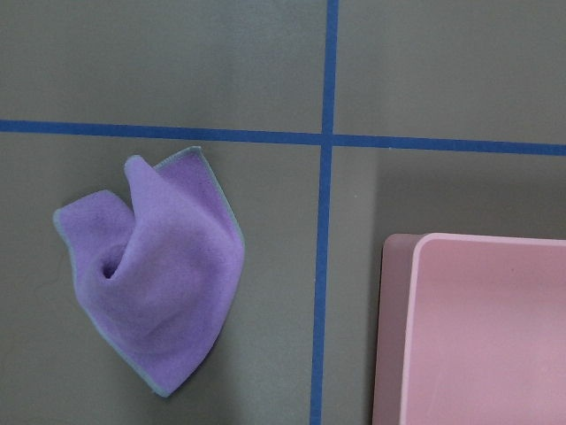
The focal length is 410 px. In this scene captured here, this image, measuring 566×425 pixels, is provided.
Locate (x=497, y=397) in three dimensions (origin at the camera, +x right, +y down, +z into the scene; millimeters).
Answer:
(194, 170, 371)

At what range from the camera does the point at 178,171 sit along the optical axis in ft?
1.167

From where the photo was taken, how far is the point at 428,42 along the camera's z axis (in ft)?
1.189

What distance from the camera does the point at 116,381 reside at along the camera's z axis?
0.362 metres

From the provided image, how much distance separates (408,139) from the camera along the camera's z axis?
0.364 metres

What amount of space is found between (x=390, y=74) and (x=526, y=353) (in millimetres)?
280

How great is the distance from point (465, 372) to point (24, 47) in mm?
482

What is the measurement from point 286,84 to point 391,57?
9.6 centimetres

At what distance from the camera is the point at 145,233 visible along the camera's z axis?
0.279m

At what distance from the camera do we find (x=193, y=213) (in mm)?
322

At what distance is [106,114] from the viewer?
354 mm

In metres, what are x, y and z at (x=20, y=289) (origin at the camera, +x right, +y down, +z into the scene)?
(-0.230, 0.069, 0.356)

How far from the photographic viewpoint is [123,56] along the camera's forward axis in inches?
13.91

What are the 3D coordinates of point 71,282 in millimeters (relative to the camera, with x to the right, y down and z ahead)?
(-186, 62, 358)

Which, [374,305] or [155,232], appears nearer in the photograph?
[155,232]

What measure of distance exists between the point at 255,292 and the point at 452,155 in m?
0.215

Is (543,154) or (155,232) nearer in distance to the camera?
(155,232)

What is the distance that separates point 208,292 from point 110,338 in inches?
3.81

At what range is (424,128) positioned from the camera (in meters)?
0.365

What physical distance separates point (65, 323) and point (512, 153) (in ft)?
1.398
